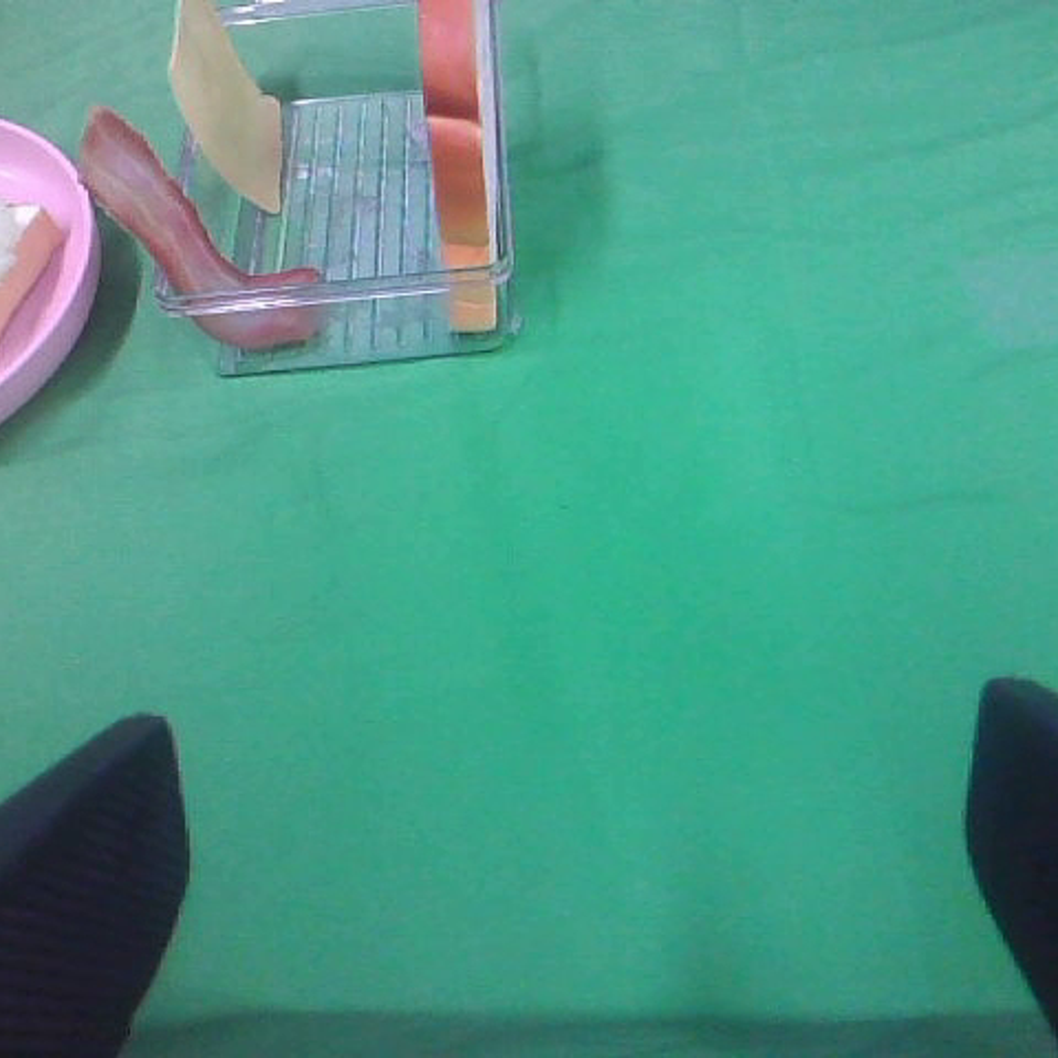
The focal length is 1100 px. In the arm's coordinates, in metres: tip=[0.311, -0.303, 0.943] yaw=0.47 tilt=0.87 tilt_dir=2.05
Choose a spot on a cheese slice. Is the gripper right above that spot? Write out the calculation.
Cheese slice: at (234, 120)
Going straight down, the gripper lands at: (566, 1010)
Gap right in the image ≈ -0.139 m
Gap up in the image ≈ 0.353 m
Image right, in the arm's axes = (cos(yaw), sin(yaw)) = (cos(0.47), sin(0.47)) = (0.892, 0.453)
Image up, in the arm's axes = (-sin(yaw), cos(yaw)) = (-0.453, 0.892)
Move = gap right × image right + gap up × image up = -0.139 × (0.892, 0.453) + 0.353 × (-0.453, 0.892) = (-0.284, 0.252) m
Goal = tip + move = (0.311, -0.303) + (-0.284, 0.252) = (0.027, -0.051) m
Distance to move = √((-0.284)² + 0.252²) = 0.380 m
Lined up (within 0.02 m)? 0.380 ≥ 0.02, so no
